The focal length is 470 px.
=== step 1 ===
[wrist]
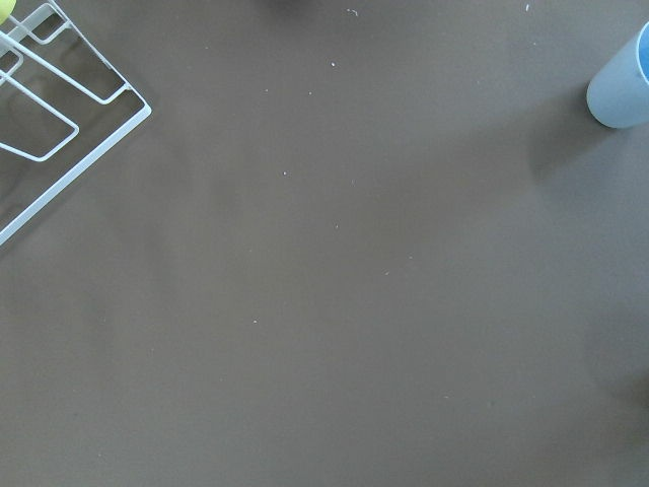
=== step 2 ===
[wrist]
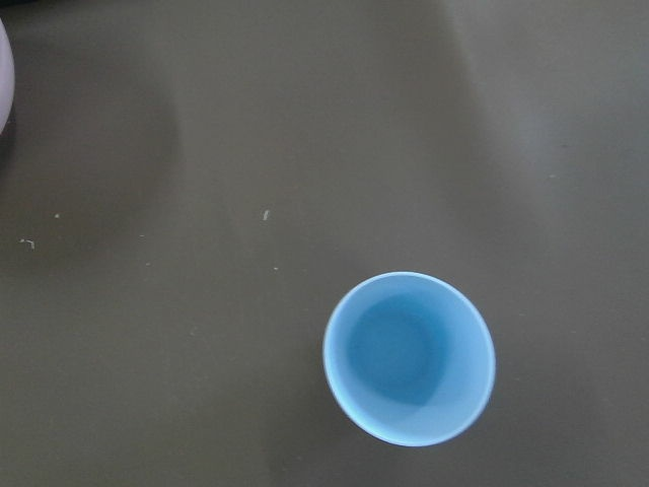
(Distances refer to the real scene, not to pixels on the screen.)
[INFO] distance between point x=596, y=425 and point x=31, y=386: 34.2cm
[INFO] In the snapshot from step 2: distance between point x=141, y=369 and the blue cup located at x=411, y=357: 16.6cm
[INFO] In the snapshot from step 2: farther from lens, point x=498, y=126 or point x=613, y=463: Point x=498, y=126
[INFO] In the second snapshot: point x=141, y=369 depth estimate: 29.4cm
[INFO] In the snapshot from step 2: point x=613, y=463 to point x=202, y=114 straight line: 33.1cm
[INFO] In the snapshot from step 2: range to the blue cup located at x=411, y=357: 26.4cm
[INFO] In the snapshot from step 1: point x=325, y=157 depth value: 41.1cm
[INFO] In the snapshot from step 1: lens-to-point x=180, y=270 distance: 39.5cm
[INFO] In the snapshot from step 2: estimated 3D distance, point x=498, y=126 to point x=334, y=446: 22.6cm
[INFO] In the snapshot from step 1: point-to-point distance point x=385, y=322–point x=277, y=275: 10.0cm
